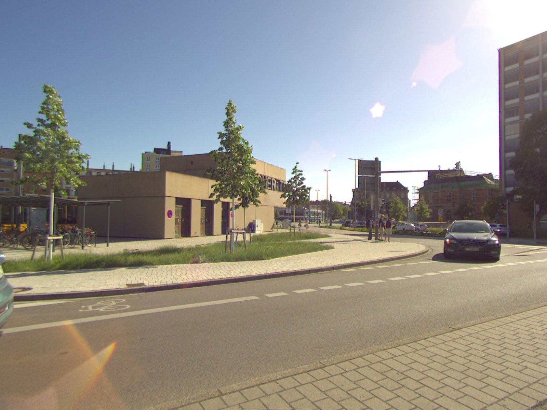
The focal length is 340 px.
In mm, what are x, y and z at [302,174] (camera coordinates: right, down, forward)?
(2263, -2320, 26771)

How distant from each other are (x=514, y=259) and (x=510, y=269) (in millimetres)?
2996

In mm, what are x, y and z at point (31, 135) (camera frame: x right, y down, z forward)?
(-7900, -2183, 10981)

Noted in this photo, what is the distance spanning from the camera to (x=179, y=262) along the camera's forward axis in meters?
10.6

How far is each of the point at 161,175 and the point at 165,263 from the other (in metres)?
13.7

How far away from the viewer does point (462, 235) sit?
12765mm

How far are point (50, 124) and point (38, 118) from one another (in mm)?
388

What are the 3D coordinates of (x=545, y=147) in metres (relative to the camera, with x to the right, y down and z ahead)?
(34.97, -7.11, 43.56)

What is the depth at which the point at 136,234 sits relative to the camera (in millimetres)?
24057

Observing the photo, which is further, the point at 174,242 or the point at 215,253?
the point at 174,242

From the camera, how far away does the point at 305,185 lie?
26824mm

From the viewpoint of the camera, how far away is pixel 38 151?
10.6 meters

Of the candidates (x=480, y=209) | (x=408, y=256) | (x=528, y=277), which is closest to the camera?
(x=528, y=277)

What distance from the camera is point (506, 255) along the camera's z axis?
42.3ft

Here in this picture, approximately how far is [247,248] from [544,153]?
157 ft

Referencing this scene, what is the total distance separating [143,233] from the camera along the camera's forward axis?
934 inches

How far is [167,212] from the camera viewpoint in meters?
23.5

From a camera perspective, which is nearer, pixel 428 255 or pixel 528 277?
pixel 528 277

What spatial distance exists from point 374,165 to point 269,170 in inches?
604

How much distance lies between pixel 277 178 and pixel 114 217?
21129 millimetres

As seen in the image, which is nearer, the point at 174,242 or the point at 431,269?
the point at 431,269

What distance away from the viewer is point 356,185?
26472 mm

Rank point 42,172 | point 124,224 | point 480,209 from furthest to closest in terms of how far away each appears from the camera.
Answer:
point 480,209 > point 124,224 > point 42,172
